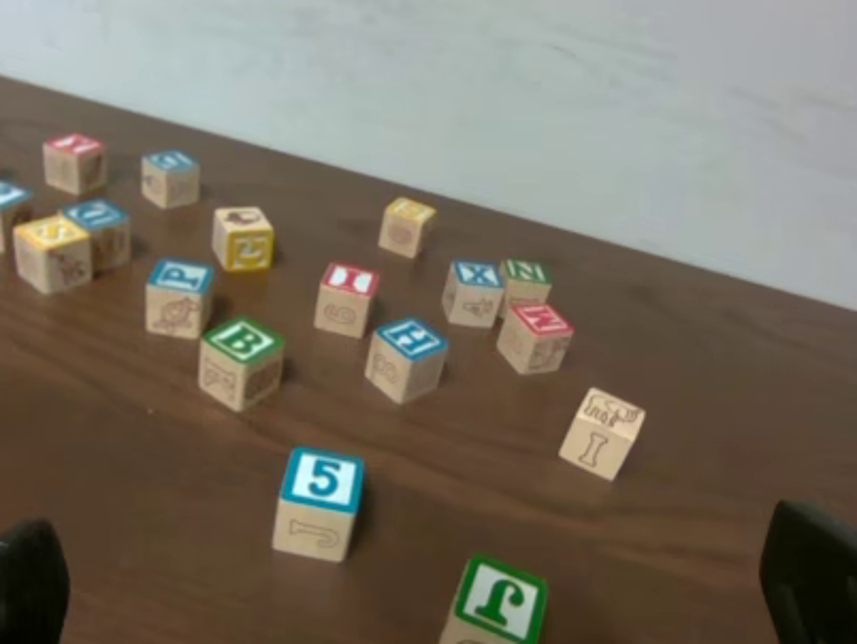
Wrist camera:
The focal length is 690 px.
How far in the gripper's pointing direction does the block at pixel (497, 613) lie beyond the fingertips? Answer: around 10 centimeters
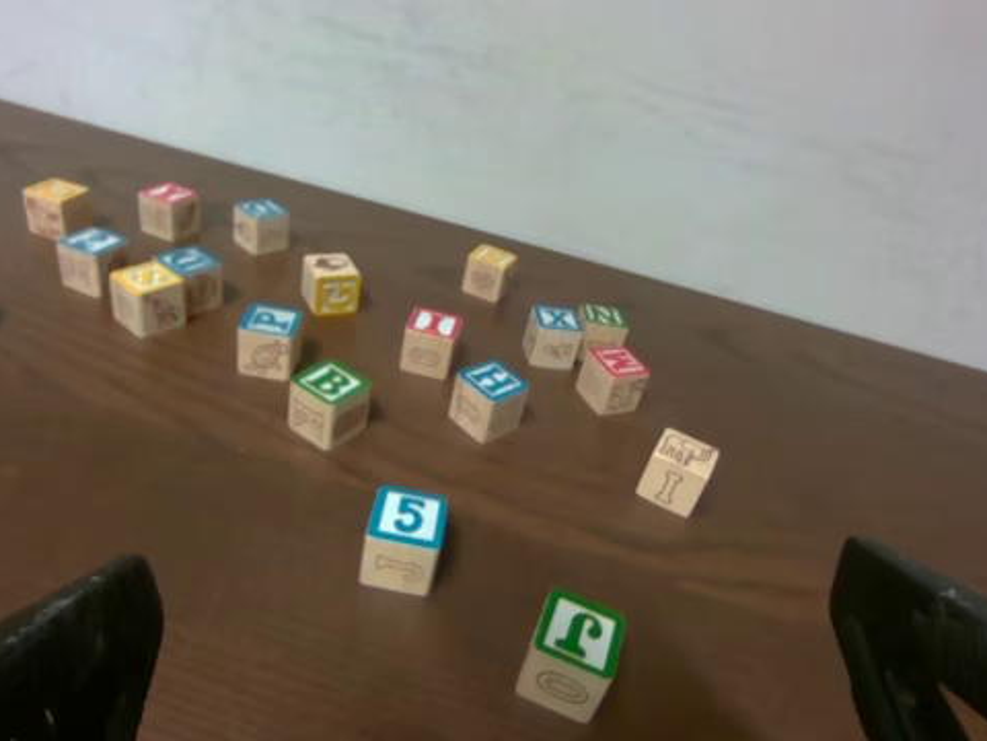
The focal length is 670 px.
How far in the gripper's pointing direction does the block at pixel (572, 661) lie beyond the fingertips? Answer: around 10 centimeters
